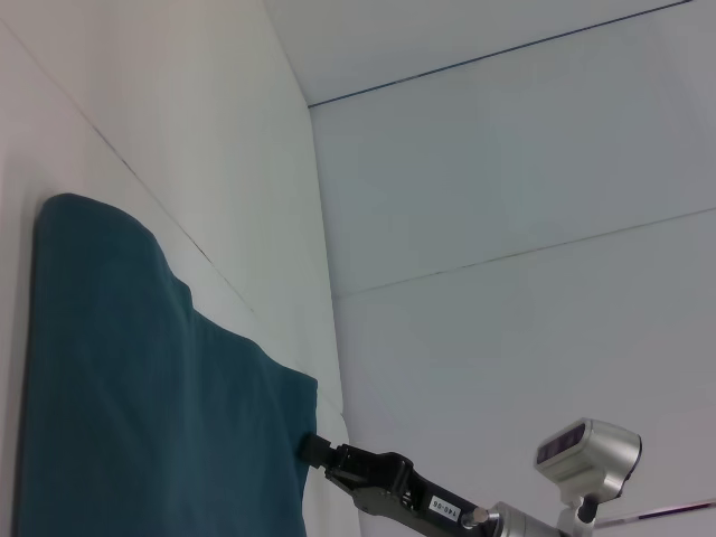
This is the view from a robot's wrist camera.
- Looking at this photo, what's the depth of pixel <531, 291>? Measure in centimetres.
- I'd estimate 95.4 cm.
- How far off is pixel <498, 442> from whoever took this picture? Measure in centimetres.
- Approximately 87.4 cm.
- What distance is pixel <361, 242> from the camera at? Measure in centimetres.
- 107.3 cm or so.
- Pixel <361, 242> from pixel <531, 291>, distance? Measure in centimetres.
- They're about 27.4 cm apart.
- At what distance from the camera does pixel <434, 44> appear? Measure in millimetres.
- 1145 mm from the camera.
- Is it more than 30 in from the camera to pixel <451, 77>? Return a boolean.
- True
